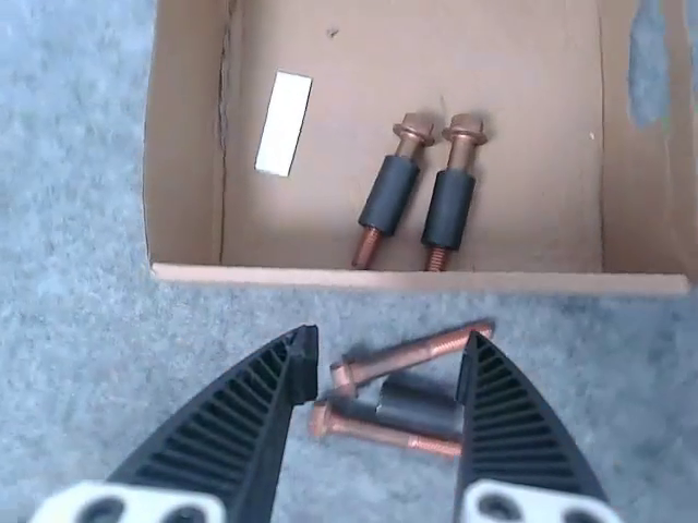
larger camera distance the brown cardboard box at x=185, y=162 or the white label at x=285, y=123: The white label.
closest between the grey carpet at x=87, y=327 and the dark sleeve at x=420, y=401: The dark sleeve.
deeper object, the point at x=334, y=100 vs the point at x=662, y=214: The point at x=334, y=100.
depth to the point at x=530, y=313: 0.226 m.
the point at x=590, y=129 distance to camera: 0.228 m.
